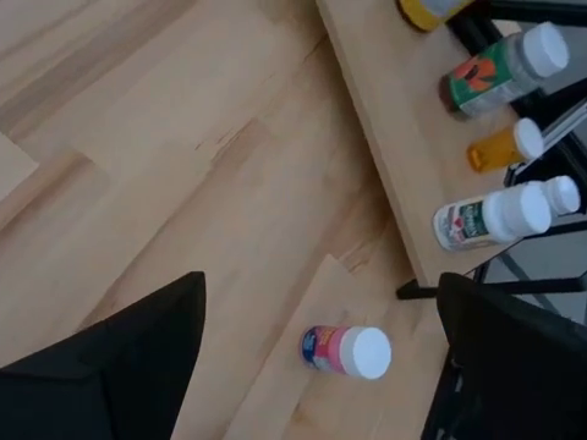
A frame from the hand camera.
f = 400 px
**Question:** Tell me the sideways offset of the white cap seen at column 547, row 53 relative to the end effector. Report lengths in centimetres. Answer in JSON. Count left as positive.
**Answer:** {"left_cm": -23.5}

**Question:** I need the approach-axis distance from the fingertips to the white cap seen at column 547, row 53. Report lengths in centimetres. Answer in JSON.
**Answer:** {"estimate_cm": 31.3}

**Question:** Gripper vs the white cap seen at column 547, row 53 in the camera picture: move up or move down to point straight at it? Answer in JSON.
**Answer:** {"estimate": "up"}

